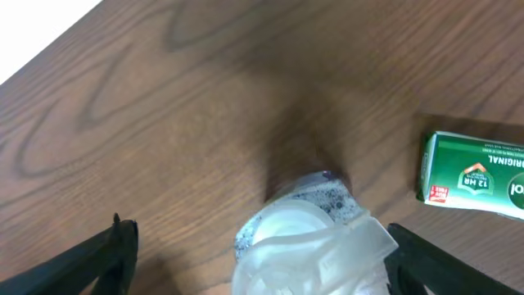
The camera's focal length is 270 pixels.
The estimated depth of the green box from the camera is 19 centimeters.
